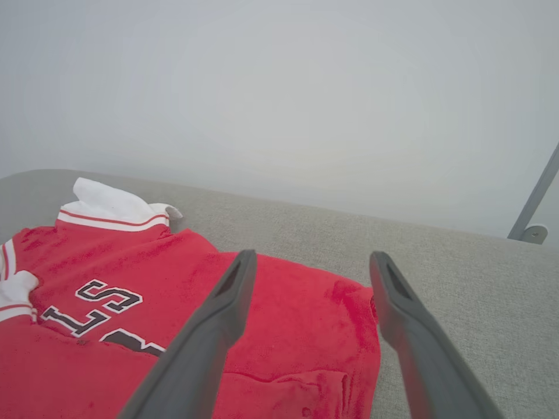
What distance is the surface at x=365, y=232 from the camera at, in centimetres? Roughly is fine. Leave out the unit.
36
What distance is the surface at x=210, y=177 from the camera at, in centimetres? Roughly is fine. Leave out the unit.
64
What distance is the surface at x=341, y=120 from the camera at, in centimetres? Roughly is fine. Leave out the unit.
48
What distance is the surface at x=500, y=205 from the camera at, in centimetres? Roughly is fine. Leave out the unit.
48
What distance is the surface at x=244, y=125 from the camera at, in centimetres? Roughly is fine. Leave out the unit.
55
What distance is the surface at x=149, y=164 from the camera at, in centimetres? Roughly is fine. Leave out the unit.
68
